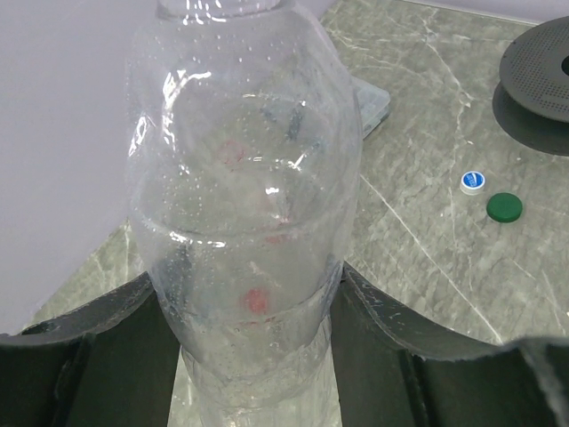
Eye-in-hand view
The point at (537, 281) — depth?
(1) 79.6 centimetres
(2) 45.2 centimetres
(2) 45.2 centimetres
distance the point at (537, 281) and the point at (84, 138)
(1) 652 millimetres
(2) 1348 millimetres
(1) 652 millimetres
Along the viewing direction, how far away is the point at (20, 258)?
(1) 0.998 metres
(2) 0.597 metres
(2) 0.597 metres
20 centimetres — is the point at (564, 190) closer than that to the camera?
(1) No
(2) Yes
(1) No
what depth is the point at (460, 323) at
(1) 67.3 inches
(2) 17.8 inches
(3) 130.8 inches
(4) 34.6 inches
(2) 17.8 inches
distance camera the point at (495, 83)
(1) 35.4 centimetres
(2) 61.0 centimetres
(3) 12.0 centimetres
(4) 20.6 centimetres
(2) 61.0 centimetres
